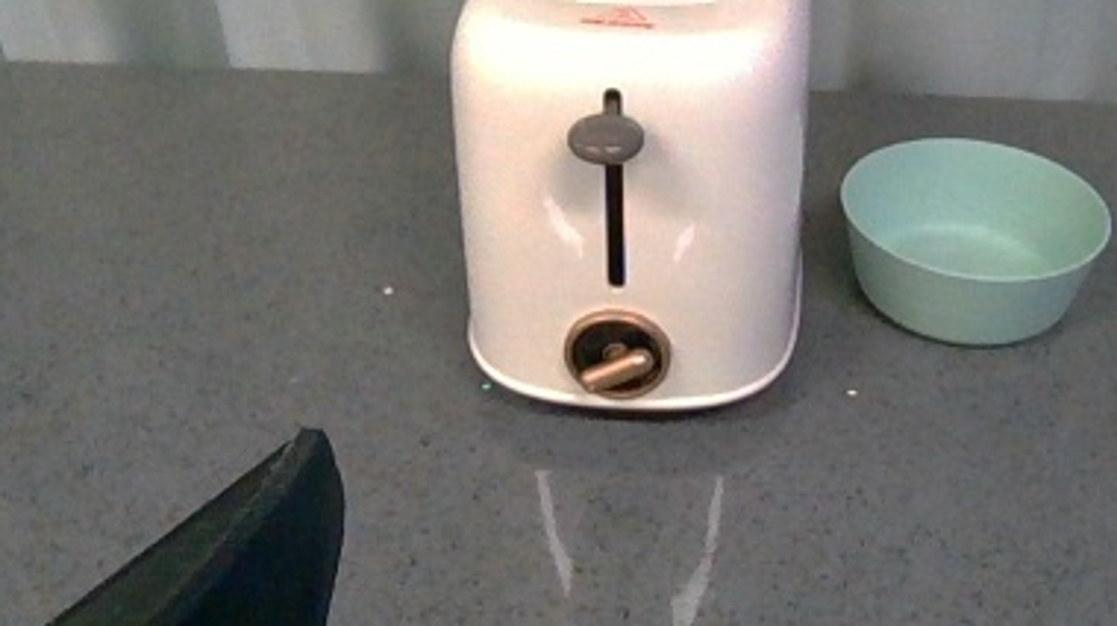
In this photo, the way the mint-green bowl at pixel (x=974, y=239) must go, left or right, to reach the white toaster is left.
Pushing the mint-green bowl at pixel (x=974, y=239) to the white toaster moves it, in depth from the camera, closer
